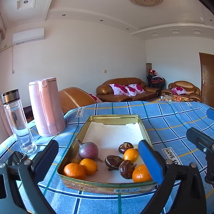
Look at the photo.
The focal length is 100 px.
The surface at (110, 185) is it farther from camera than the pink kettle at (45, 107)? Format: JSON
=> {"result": false}
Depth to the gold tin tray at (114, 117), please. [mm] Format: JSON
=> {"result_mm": 397}
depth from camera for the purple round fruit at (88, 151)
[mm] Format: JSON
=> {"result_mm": 210}
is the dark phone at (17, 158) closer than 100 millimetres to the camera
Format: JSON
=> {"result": false}
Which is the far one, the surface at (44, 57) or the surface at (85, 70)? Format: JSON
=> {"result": "surface at (85, 70)"}
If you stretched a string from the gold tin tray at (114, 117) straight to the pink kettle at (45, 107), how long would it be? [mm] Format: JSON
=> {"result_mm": 255}
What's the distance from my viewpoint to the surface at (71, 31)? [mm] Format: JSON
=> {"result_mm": 2032}
